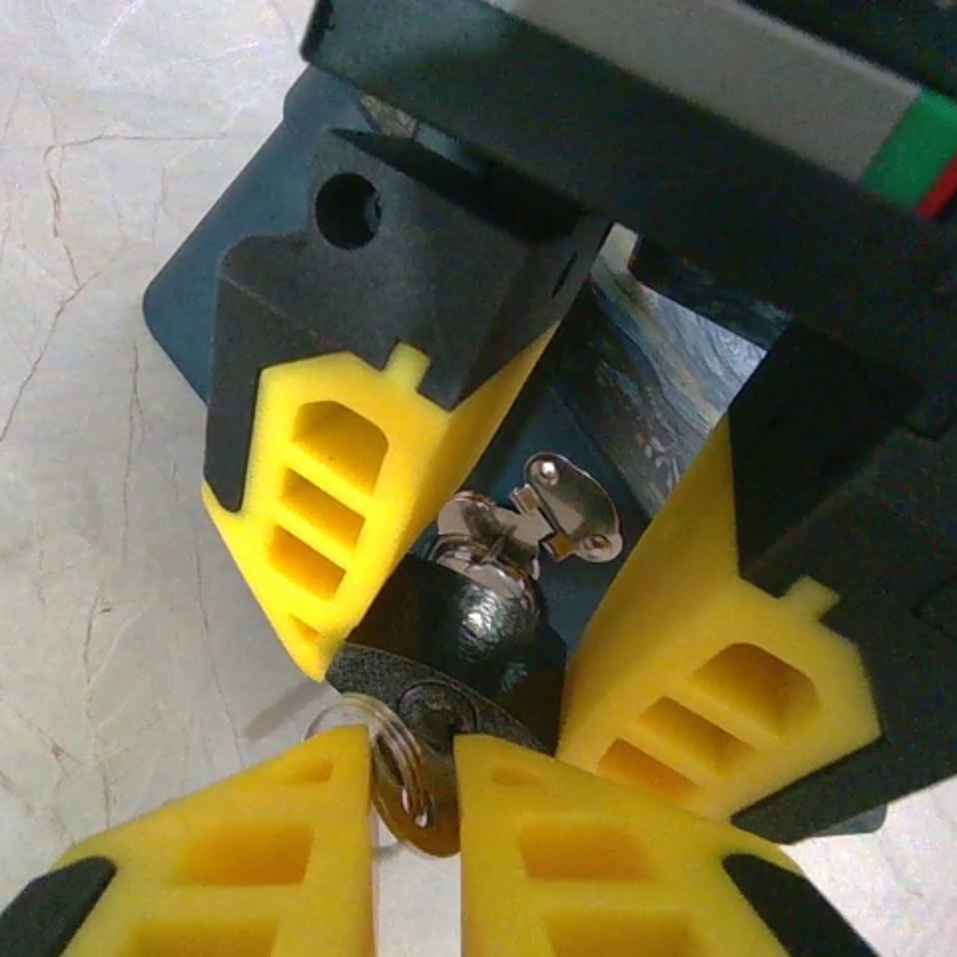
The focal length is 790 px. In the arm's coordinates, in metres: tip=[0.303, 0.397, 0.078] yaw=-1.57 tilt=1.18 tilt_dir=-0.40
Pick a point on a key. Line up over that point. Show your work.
Key: pixel (409, 788)
Where the gripper would land: (415, 776)
Gap right in the picture ≈ -0.002 m
Gap up in the picture ≈ -0.002 m
Picture right, in the arm's axes = (cos(yaw), sin(yaw)) = (cos(-1.57), sin(-1.57)) = (0.001, -1.000)
Picture up, in the arm's axes = (-sin(yaw), cos(yaw)) = (1.000, 0.001)
Move = gap right × picture right + gap up × picture up = -0.002 × (0.001, -1.000) + (-0.002) × (1.000, 0.001) = (-0.002, 0.002) m
New position = tip + move = (0.303, 0.397) + (-0.002, 0.002) = (0.301, 0.399) m
Length of the move = √((-0.002)² + 0.002²) = 0.003 m
Lined up before the move (within 0.02 m)? 0.003 < 0.02, so yes
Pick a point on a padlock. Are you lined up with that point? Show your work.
Padlock: pixel (463, 638)
Where the gripper would land: (415, 776)
Gap right in the picture ≈ 0.001 m
Gap up in the picture ≈ 0.015 m
Picture right, in the arm's axes = (cos(yaw), sin(yaw)) = (cos(-1.57), sin(-1.57)) = (0.001, -1.000)
Picture up, in the arm's axes = (-sin(yaw), cos(yaw)) = (1.000, 0.001)
Move = gap right × picture right + gap up × picture up = 0.001 × (0.001, -1.000) + 0.015 × (1.000, 0.001) = (0.015, -0.001) m
New position = tip + move = (0.303, 0.397) + (0.015, -0.001) = (0.318, 0.396) m
Length of the move = √(0.015² + (-0.001)²) = 0.015 m
Lined up (within 0.02 m)? 0.015 < 0.02, so yes
